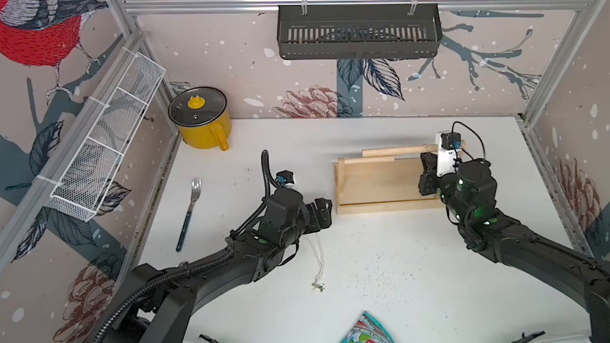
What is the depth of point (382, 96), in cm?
121.9
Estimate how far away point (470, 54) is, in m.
1.10
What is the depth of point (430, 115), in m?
1.26
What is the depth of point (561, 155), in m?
1.10
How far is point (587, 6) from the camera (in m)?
0.94
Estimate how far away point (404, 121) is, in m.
1.25
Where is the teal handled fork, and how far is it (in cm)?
(196, 182), 105.5 cm
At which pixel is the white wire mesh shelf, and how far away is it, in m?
(83, 186), 0.801 m
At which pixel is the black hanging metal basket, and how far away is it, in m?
(327, 31), 1.077 m
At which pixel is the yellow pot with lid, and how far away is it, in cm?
(202, 116), 108.3 cm
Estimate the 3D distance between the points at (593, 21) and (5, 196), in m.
1.35
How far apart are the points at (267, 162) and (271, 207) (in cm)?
11.5
